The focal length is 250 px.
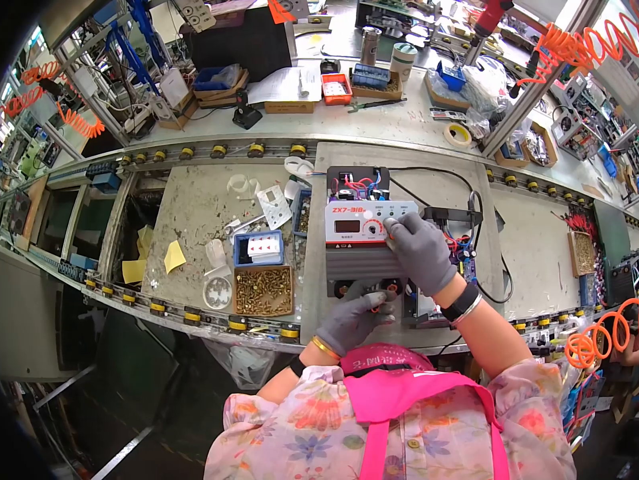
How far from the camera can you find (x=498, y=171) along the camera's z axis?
732 mm

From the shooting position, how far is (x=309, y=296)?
1.967 ft

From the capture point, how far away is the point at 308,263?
0.626 meters

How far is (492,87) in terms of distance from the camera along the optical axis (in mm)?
628

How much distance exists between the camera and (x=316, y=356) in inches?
13.27

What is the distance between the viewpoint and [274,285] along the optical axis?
0.674m

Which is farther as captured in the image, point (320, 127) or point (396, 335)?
point (320, 127)

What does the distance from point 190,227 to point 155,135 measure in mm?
457

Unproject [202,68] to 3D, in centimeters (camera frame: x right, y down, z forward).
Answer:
(-47.2, -64.8, 69.5)

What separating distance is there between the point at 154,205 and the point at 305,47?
1.177 metres

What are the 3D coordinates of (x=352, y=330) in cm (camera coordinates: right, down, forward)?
(4.8, 13.7, 35.3)

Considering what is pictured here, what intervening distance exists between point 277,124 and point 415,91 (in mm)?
568

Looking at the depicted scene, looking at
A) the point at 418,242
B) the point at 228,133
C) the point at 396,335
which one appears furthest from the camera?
the point at 228,133

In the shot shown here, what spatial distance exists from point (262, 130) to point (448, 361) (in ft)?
4.275

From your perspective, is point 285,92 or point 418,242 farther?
point 285,92

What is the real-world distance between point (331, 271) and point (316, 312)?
0.645 feet

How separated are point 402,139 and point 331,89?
317 millimetres

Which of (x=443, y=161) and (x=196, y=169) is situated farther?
(x=196, y=169)

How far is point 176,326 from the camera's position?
0.572 meters

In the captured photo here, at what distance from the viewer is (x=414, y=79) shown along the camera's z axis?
0.834 metres

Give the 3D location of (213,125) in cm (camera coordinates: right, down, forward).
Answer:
(-40.2, -41.4, 77.7)

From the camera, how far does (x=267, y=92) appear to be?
0.732 metres

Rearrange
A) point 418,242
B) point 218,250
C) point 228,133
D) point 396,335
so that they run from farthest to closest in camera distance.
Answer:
point 228,133, point 218,250, point 396,335, point 418,242
